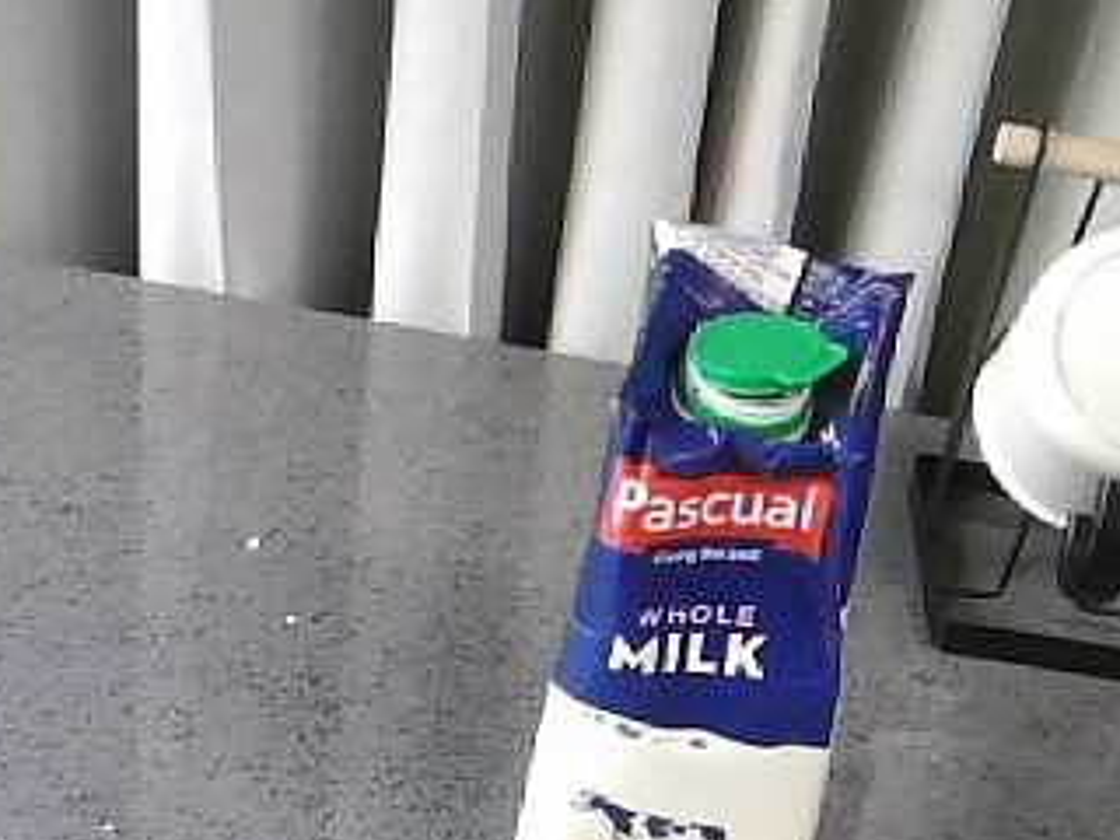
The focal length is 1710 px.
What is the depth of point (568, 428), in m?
0.737
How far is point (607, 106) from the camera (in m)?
0.743
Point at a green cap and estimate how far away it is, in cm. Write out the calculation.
Position in the image: (754, 362)
Opposite edges: (686, 355), (813, 382)
Apparent size = sqrt((813 - 686)^2 + (382 - 355)^2) = 130 px
Actual size: about 2.9 cm
Depth = focal length * actual size / apparent size = 1710 * 2.9 / 130 = 38.1 cm
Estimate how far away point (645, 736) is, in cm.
39.7
